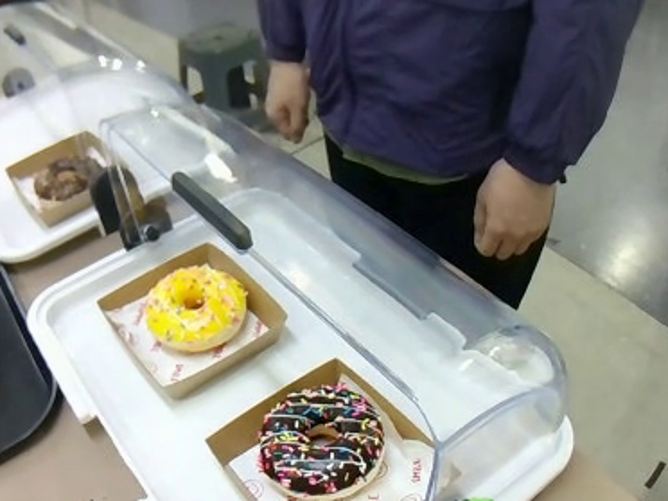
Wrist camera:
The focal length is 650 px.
I'm curious how wide the yellow donut is. (in metres) -> About 0.09 m
